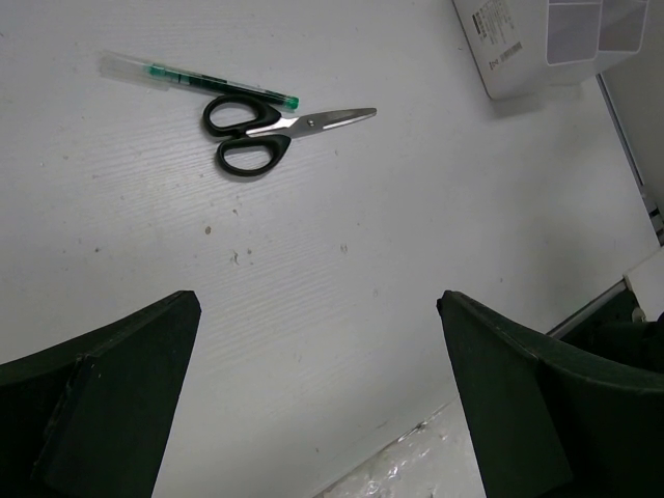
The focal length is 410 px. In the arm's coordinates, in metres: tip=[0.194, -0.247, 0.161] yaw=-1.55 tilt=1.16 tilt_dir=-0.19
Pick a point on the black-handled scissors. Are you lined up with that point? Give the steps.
Black-handled scissors: pixel (271, 132)
Going straight down, the gripper lands at: (231, 322)
Error right in the picture ≈ 0.021 m
Error up in the picture ≈ 0.149 m
Picture right, in the arm's axes = (cos(yaw), sin(yaw)) = (cos(-1.55), sin(-1.55)) = (0.021, -1.000)
Picture up, in the arm's axes = (-sin(yaw), cos(yaw)) = (1.000, 0.021)
Move = error right × picture right + error up × picture up = 0.021 × (0.021, -1.000) + 0.149 × (1.000, 0.021) = (0.149, -0.018) m
Goal = tip + move = (0.194, -0.247) + (0.149, -0.018) = (0.343, -0.265) m
Distance to move = √(0.149² + (-0.018)²) = 0.150 m
Lined up (within 0.02 m)? 0.150 ≥ 0.02, so no
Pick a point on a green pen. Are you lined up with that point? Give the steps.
Green pen: pixel (120, 66)
Going straight down, the gripper lands at: (231, 322)
Error right in the picture ≈ -0.087 m
Error up in the picture ≈ 0.174 m
Picture right, in the arm's axes = (cos(yaw), sin(yaw)) = (cos(-1.55), sin(-1.55)) = (0.021, -1.000)
Picture up, in the arm's axes = (-sin(yaw), cos(yaw)) = (1.000, 0.021)
Move = error right × picture right + error up × picture up = -0.087 × (0.021, -1.000) + 0.174 × (1.000, 0.021) = (0.172, 0.091) m
Goal = tip + move = (0.194, -0.247) + (0.172, 0.091) = (0.366, -0.156) m
Distance to move = √(0.172² + 0.091²) = 0.195 m
Lined up (within 0.02 m)? 0.195 ≥ 0.02, so no
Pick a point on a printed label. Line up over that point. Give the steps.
Printed label: pixel (494, 23)
Going straight down, the gripper lands at: (231, 322)
Error right in the picture ≈ 0.240 m
Error up in the picture ≈ 0.305 m
Picture right, in the arm's axes = (cos(yaw), sin(yaw)) = (cos(-1.55), sin(-1.55)) = (0.021, -1.000)
Picture up, in the arm's axes = (-sin(yaw), cos(yaw)) = (1.000, 0.021)
Move = error right × picture right + error up × picture up = 0.240 × (0.021, -1.000) + 0.305 × (1.000, 0.021) = (0.310, -0.234) m
Goal = tip + move = (0.194, -0.247) + (0.310, -0.234) = (0.504, -0.481) m
Distance to move = √(0.310² + (-0.234)²) = 0.388 m
Lined up before moving (within 0.02 m)? 0.388 ≥ 0.02, so no
